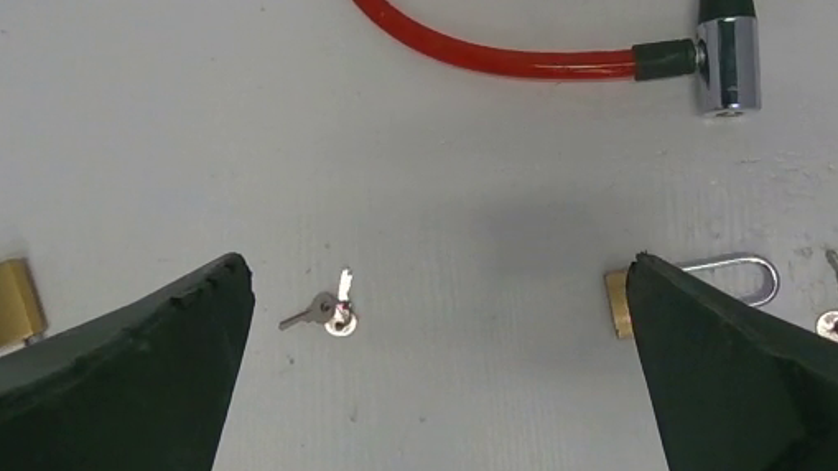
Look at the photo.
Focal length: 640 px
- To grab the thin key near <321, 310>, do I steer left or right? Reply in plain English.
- Easy: left.
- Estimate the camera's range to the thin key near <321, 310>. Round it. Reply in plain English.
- That's 33 centimetres.
